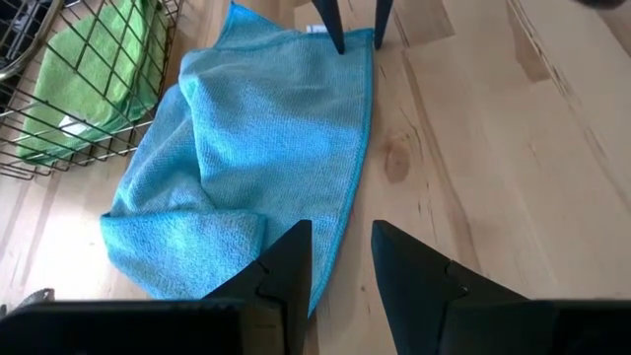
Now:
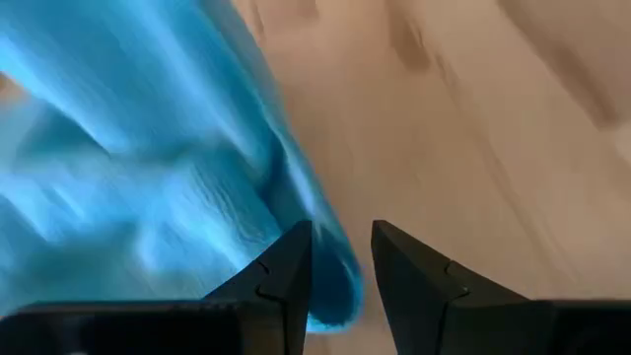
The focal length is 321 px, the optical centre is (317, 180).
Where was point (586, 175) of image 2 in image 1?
out of view
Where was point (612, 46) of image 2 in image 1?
out of view
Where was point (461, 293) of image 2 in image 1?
on the gripper
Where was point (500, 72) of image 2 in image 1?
[607, 86]
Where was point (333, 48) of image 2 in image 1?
[468, 60]
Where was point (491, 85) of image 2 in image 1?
[599, 95]
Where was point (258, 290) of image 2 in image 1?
on the gripper
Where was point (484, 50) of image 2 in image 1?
[595, 68]
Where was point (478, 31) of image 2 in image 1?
[591, 52]
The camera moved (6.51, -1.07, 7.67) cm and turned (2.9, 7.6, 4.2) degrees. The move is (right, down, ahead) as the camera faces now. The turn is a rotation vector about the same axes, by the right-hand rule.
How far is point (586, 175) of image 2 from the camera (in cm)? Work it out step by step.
In image 1: out of view, so can't triangulate
Depth by eye: about 11.7 cm
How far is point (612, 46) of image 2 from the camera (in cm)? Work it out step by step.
In image 1: out of view, so can't triangulate
Depth by eye: about 13.8 cm
